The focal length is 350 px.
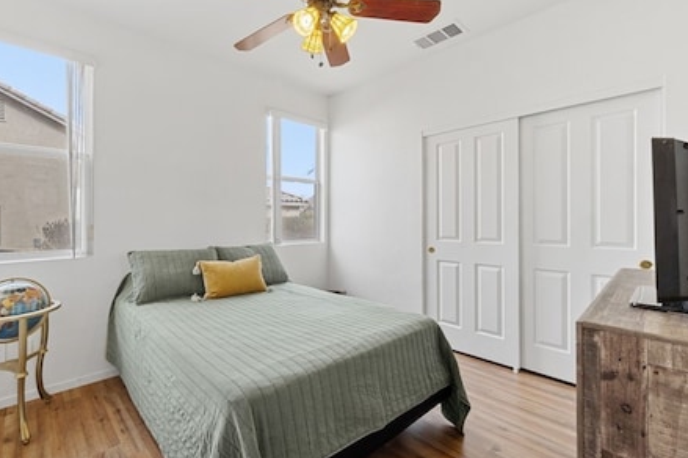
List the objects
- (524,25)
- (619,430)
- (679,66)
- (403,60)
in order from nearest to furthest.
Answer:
(619,430) < (679,66) < (524,25) < (403,60)

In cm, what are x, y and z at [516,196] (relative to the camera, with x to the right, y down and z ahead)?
(133, -27, 308)

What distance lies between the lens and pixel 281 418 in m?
1.34

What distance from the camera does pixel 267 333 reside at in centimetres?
188

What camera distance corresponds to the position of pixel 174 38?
2806 millimetres

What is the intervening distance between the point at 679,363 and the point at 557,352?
2226mm

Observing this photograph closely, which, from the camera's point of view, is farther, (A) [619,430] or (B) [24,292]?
(B) [24,292]

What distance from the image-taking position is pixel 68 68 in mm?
2373

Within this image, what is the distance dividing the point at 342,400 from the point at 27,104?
2.84 m

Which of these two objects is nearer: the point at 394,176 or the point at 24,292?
the point at 24,292

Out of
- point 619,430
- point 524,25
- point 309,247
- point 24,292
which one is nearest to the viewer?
point 619,430

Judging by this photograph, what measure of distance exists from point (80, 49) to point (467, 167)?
3.31m

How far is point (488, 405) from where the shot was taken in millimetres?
2550

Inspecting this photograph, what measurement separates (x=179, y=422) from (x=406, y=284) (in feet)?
8.72

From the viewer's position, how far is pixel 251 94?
3549 mm

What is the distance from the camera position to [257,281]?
286 cm

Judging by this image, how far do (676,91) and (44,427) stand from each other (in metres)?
4.32

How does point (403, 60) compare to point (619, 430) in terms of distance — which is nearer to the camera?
point (619, 430)

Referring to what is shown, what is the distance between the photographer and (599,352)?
3.41 ft

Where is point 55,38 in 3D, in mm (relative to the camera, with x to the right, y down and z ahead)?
(-2109, -1389, 2254)

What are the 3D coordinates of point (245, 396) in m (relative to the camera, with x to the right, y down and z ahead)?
(-0.37, 0.61, 1.27)

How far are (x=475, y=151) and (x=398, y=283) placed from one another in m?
1.46

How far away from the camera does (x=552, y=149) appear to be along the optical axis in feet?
9.67
